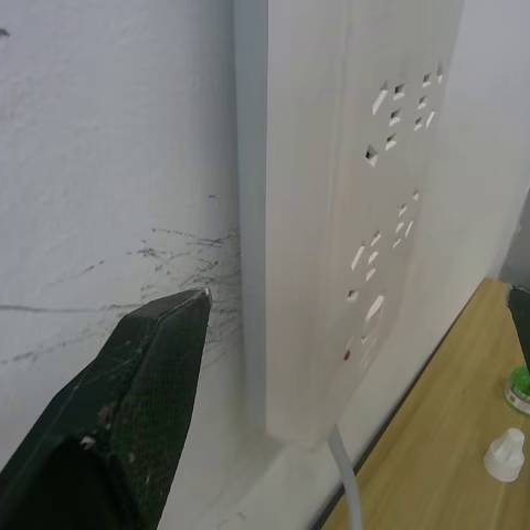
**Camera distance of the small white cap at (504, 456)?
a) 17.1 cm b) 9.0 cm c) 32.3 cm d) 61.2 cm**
c

